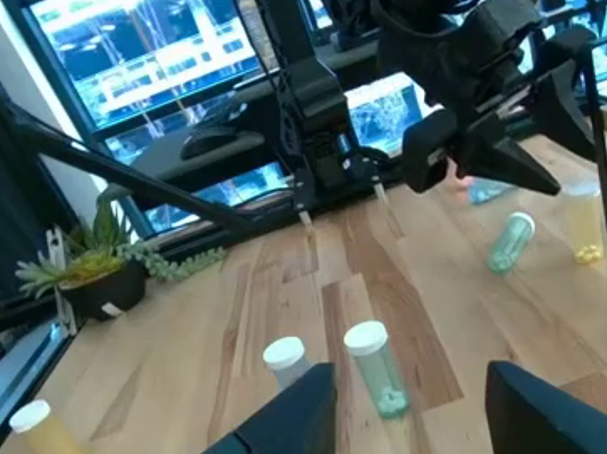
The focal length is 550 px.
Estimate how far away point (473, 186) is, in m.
0.639
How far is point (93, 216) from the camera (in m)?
0.717
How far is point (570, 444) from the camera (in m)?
0.071
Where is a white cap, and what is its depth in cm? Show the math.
Location: (366, 337)
Edge pixels: (345, 345), (385, 332)
Size in the image = √((385 − 345)² + (345 − 332)²) = 42 px
Real size ≈ 2.6 cm
Distance = focal length × real size ÷ size in the image = 550 × 2.6 ÷ 42 = 34.0 cm
